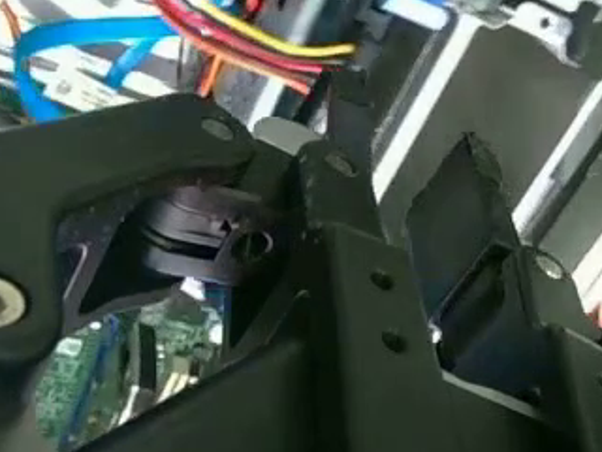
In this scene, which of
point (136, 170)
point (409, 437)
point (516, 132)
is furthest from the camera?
point (516, 132)

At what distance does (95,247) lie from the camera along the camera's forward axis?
0.09 m

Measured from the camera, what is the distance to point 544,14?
189 mm

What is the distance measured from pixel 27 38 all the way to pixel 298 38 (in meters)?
0.07

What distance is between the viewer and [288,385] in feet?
0.26

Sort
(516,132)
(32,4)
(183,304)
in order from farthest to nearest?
(183,304)
(32,4)
(516,132)

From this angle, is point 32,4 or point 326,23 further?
point 32,4

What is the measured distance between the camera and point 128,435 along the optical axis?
0.221 feet

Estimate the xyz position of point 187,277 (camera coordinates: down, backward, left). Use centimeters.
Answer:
(0.7, -11.1, 1.7)

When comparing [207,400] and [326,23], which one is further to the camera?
[326,23]

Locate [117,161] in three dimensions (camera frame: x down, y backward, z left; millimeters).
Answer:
(-8, -94, 23)

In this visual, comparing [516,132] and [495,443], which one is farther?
[516,132]

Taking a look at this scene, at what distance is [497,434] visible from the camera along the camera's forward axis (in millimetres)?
85

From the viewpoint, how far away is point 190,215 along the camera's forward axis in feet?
0.37

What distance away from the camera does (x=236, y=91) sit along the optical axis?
0.795ft

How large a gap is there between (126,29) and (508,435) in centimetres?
17.7

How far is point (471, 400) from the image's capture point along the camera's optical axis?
0.289 ft

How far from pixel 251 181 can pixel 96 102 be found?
193 millimetres

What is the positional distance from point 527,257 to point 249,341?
0.156ft

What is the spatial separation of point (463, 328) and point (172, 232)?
1.89 inches

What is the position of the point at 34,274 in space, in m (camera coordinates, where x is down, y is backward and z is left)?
(0.005, -0.073, 0.025)

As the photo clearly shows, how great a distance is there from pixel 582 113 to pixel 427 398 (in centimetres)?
14.6

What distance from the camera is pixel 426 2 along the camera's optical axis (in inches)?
7.04
